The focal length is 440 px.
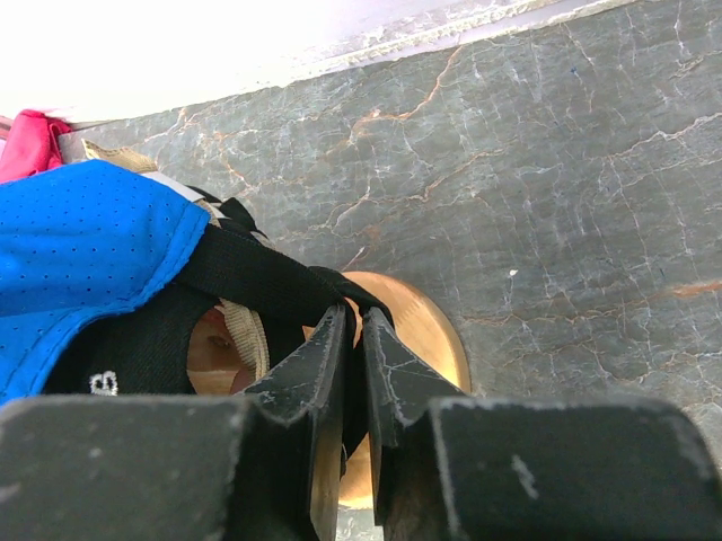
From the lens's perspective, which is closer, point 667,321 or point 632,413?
point 632,413

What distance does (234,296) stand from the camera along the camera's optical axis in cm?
13.0

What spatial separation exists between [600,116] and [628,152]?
0.028 m

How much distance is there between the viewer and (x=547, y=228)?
0.857 feet

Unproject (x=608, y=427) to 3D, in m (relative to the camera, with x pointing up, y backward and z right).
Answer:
(-0.012, -0.033, 0.019)

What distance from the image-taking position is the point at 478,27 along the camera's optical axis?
294 millimetres

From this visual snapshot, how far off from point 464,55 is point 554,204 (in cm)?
12.6

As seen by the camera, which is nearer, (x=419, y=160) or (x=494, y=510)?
(x=494, y=510)

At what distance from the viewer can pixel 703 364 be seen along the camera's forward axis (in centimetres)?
21.5

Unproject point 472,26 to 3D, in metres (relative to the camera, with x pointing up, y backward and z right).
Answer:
(0.166, -0.294, 0.075)

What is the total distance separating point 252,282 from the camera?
0.131 m

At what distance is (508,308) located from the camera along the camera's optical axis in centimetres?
26.7

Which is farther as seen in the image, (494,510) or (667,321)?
(667,321)

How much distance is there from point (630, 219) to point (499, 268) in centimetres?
7.5

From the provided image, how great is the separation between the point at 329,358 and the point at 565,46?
0.881 feet

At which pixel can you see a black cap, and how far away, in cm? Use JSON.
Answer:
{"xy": [124, 361], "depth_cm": 11.7}

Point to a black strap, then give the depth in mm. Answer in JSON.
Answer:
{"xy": [260, 276], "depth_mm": 132}

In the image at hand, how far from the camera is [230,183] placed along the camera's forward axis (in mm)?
413

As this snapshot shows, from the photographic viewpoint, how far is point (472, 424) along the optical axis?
0.034m
